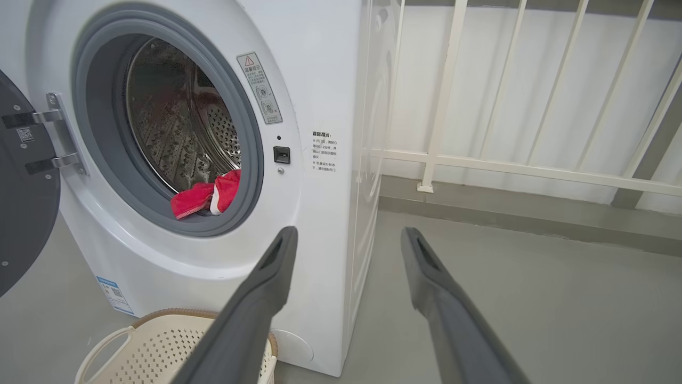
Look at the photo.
1. Estimate how far from the lens the washing machine at pixel x=330, y=80 is. No need to be exact.
About 27 cm
2. Need to know if the point at x=440, y=116 is further from the camera than the point at x=344, y=16. Answer yes or no.
Yes
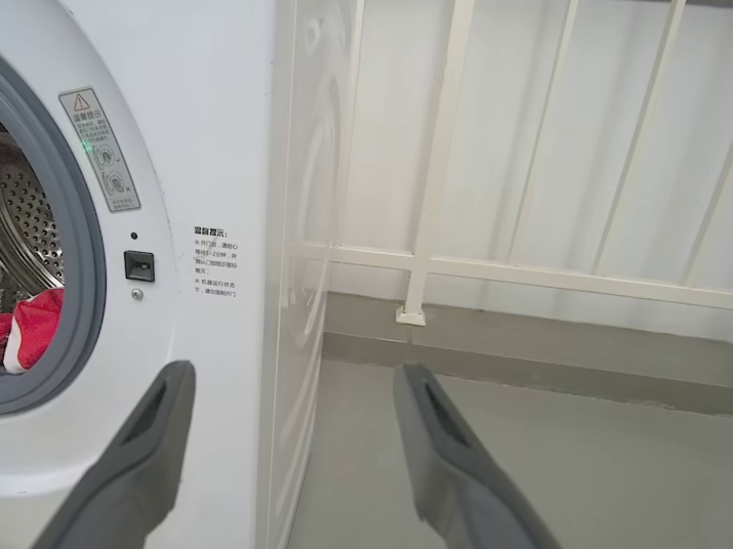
3. Estimate how far from the lens the white railing at pixel x=597, y=280 is. No need to be exact.
About 127 cm
4. Need to know if the point at x=152, y=439 is further from the camera than the point at x=81, y=197. Answer yes or no.
No
